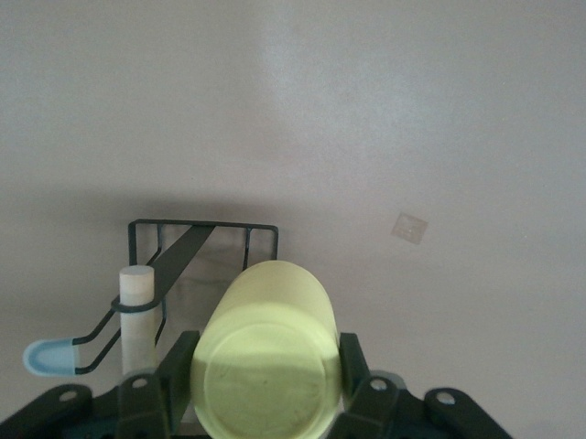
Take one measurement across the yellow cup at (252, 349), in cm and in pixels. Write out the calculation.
Actual size: about 5.4 cm
Edges: (195, 349), (337, 349)
Apparent size = 337 - 195 = 142 px
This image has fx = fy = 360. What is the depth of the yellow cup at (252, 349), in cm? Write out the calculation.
Distance = focal length * actual size / apparent size = 360 * 5.4 / 142 = 13.7 cm
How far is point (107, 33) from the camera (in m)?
0.283
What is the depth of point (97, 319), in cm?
32.7
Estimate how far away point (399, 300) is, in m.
0.342
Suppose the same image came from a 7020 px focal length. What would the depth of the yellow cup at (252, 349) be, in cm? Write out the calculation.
Distance = focal length * actual size / apparent size = 7020 * 5.4 / 142 = 267.0 cm
